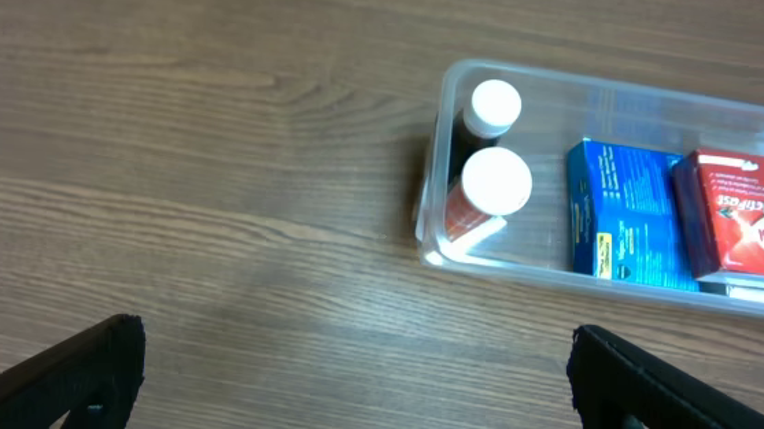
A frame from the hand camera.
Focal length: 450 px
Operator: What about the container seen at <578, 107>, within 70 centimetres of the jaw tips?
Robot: yes
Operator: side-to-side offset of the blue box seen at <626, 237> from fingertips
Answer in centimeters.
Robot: right: 19.4 centimetres
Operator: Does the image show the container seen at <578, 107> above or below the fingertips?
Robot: above
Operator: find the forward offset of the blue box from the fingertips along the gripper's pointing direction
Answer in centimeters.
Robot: about 19.9 centimetres
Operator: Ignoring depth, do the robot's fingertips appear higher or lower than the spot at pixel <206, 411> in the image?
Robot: higher
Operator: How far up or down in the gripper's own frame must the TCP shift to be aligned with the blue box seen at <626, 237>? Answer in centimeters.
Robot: down: 10.3 centimetres
